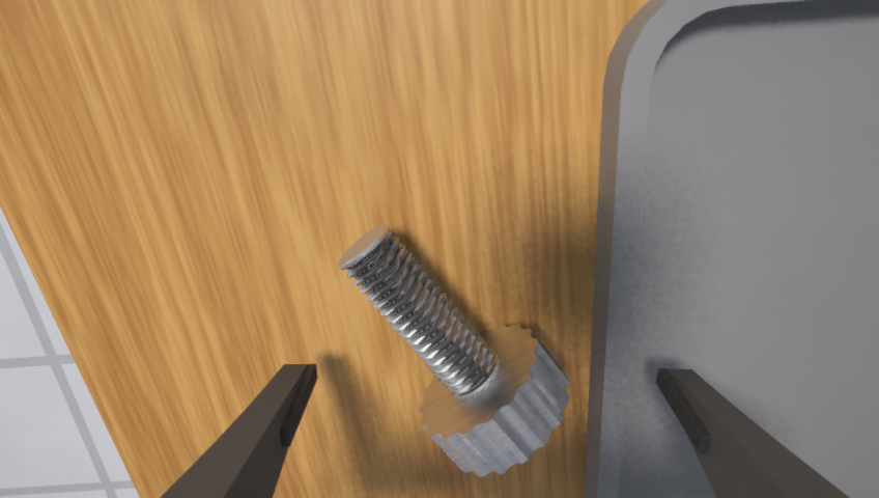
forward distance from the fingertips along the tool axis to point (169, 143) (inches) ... 0.7
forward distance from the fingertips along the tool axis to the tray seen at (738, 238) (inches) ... 0.7
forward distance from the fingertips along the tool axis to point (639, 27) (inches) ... 0.3
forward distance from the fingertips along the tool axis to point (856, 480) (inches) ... 0.7
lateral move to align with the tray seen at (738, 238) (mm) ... right by 68
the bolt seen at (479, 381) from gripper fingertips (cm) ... 0.8
